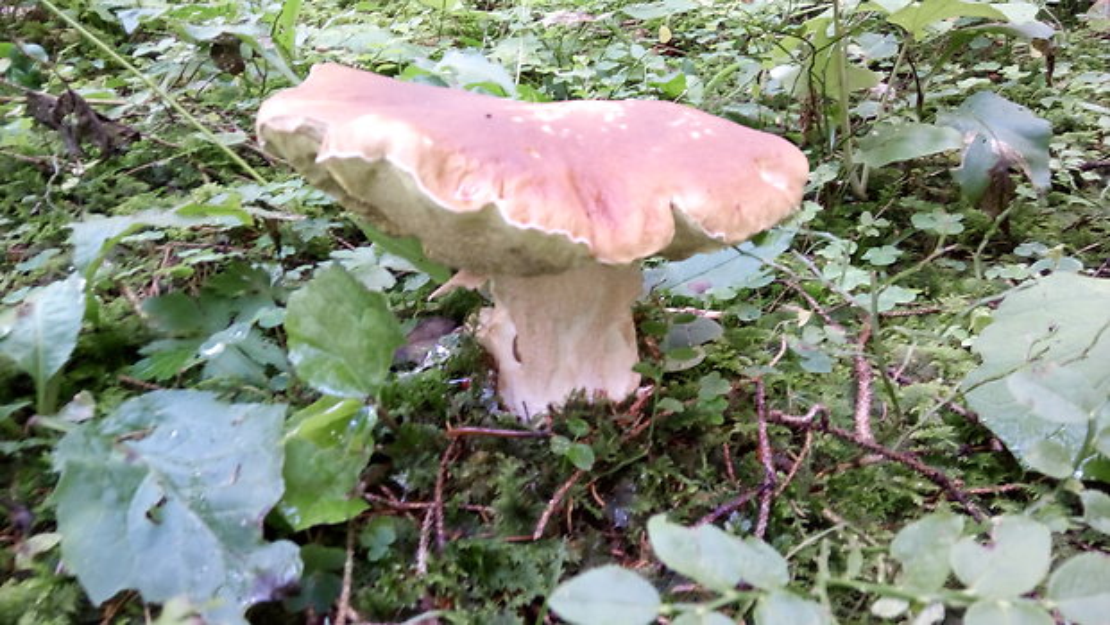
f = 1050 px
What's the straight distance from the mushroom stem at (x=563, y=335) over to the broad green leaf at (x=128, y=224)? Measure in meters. 0.159
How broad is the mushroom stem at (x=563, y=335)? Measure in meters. 0.046
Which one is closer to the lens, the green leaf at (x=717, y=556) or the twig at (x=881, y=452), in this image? green leaf
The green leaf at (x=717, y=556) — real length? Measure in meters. 0.033
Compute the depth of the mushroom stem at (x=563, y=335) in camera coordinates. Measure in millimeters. 359
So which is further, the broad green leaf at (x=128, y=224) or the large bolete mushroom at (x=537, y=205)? broad green leaf
